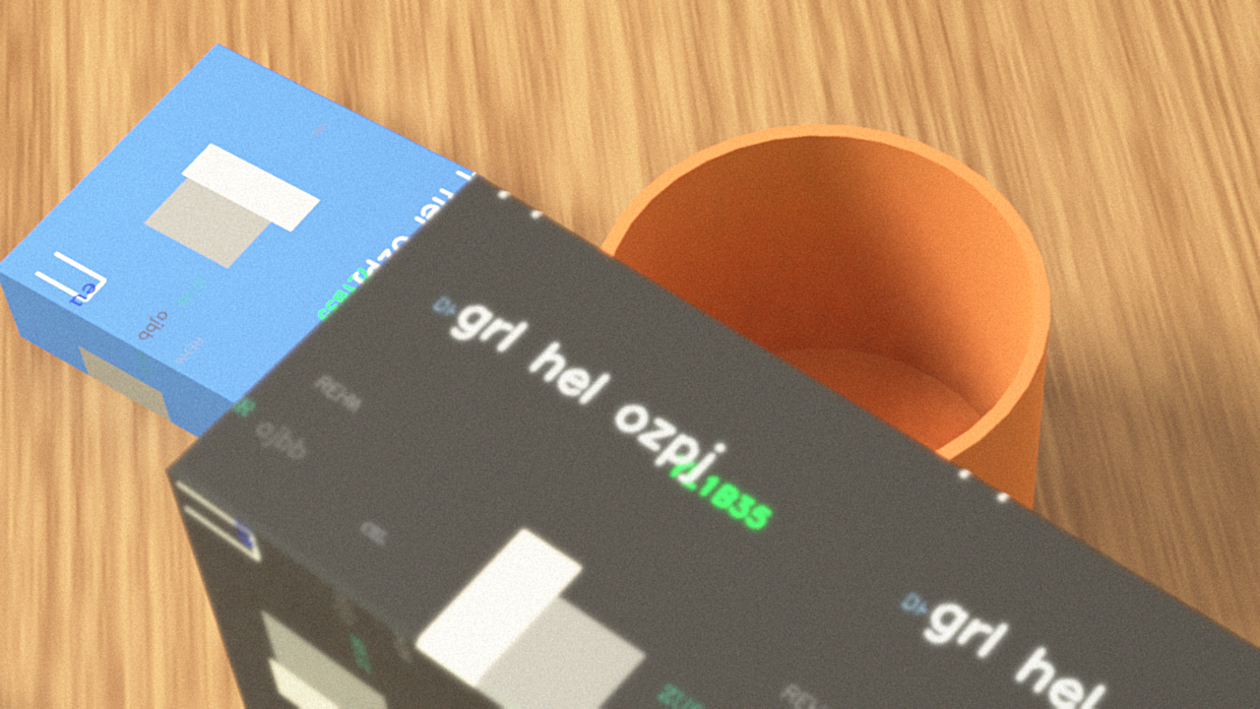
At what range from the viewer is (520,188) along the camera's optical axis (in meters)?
0.708

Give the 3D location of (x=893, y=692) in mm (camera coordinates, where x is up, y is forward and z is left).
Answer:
(-34, 292, -26)

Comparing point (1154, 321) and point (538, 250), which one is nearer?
point (538, 250)

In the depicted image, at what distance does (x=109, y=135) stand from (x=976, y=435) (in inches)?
10.34

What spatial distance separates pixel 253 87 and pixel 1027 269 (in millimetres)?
204

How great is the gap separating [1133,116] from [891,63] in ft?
0.199

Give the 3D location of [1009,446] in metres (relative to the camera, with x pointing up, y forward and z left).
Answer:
(-0.018, 0.577, -0.074)

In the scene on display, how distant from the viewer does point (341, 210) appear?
2.204ft

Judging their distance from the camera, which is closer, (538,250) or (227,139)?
(538,250)

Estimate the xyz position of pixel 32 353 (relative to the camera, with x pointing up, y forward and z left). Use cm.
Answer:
(0.0, 68.7, 13.9)

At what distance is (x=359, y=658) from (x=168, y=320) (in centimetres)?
35.2

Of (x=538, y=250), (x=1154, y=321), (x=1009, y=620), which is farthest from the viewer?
(x=1154, y=321)

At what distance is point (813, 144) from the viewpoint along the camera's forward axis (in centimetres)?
61.2

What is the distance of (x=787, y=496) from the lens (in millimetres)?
307

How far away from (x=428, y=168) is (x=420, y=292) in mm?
354

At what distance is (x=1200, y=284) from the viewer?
2.227 ft

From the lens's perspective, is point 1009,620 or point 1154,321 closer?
point 1009,620

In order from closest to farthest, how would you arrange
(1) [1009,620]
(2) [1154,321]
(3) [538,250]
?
(1) [1009,620]
(3) [538,250]
(2) [1154,321]

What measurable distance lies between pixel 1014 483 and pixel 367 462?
30.0 centimetres

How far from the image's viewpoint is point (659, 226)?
61.1 centimetres

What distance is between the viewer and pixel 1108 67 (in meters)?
0.719

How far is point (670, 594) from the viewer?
0.986ft

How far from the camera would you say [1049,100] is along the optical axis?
0.714 metres
